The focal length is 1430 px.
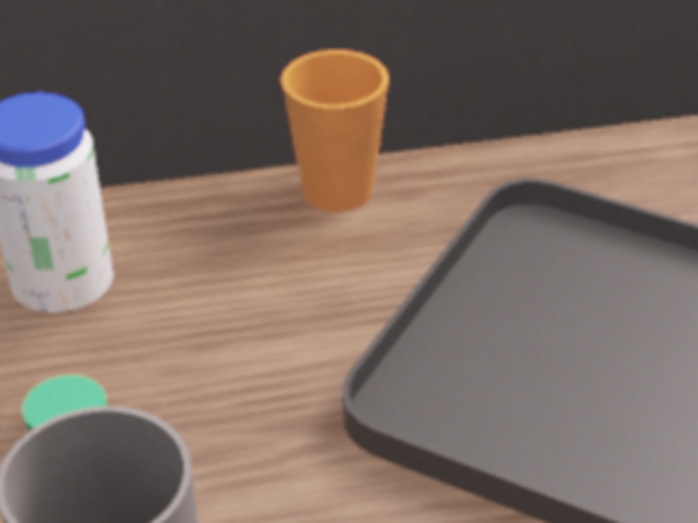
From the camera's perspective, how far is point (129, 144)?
3.917 feet

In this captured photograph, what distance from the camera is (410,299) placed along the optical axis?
854 mm

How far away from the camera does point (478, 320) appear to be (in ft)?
2.840

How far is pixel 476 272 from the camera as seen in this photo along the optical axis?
0.901 m

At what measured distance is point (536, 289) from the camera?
88.7cm

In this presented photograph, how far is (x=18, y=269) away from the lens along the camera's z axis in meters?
0.859

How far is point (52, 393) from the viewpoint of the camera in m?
0.804

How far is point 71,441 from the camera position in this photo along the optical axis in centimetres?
69.2
